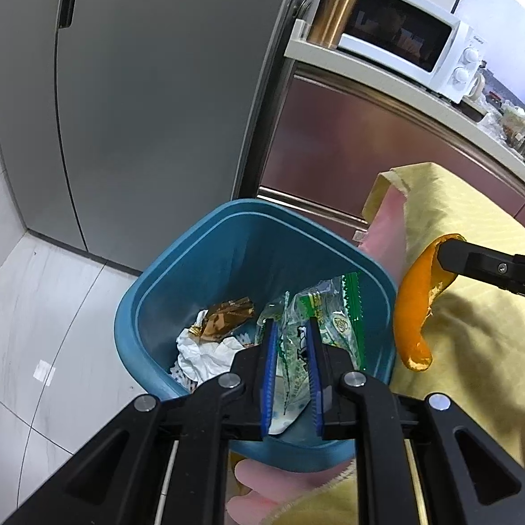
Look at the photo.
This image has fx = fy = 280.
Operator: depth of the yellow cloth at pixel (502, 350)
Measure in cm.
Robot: 16.1 cm
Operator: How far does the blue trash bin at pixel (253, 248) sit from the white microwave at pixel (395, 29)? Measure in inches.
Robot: 27.6 in
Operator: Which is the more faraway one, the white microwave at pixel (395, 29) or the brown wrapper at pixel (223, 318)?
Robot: the white microwave
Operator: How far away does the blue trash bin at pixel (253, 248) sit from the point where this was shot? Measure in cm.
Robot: 30.0 cm
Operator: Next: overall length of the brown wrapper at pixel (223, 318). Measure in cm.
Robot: 7.3 cm
